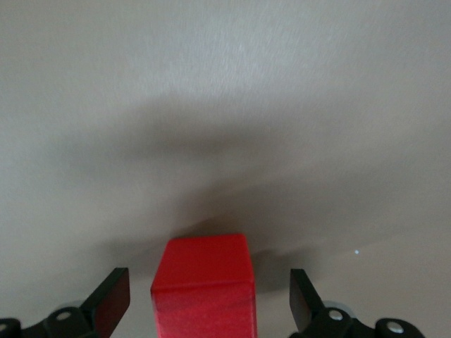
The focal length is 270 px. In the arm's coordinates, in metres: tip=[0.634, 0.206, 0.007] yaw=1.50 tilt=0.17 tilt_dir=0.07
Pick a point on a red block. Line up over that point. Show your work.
Red block: at (203, 285)
Where the gripper would land: (210, 275)
Gap right in the picture ≈ -0.001 m
Gap up in the picture ≈ 0.020 m, ignoring height (the point only appears below the landing spot because of the viewpoint)
Picture right, in the arm's axes = (cos(yaw), sin(yaw)) = (cos(1.50), sin(1.50)) = (0.071, 0.997)
Picture up, in the arm's axes = (-sin(yaw), cos(yaw)) = (-0.997, 0.071)
Move = gap right * picture right + gap up * picture up = -0.001 * (0.071, 0.997) + 0.020 * (-0.997, 0.071) = (-0.020, 0.000) m
Target = tip + move = (0.634, 0.206) + (-0.020, 0.000) = (0.614, 0.206) m
Length of the move = sqrt((-0.020)^2 + 0.000^2) = 0.02000 m
Already lined up (within 0.02 m)? 0.02000 >= 0.02, so no
